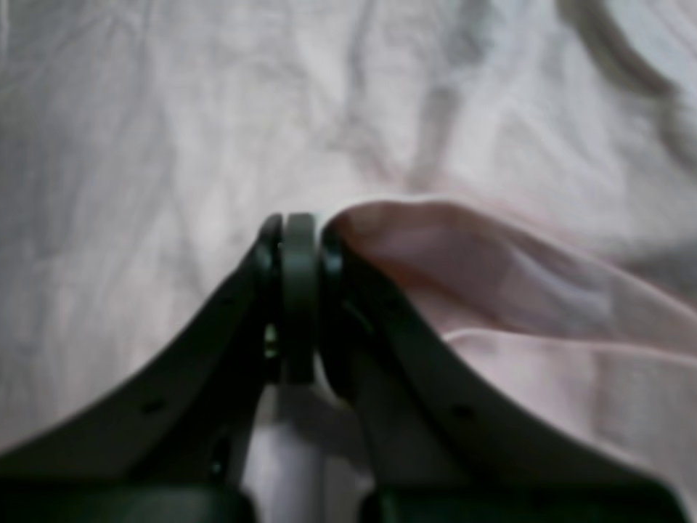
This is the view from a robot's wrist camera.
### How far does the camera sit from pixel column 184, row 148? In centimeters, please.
approximately 18.2 cm

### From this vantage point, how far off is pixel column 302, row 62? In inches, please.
approximately 6.7 in

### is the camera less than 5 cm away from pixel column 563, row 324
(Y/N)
N

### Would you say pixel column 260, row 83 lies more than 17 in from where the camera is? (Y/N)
N

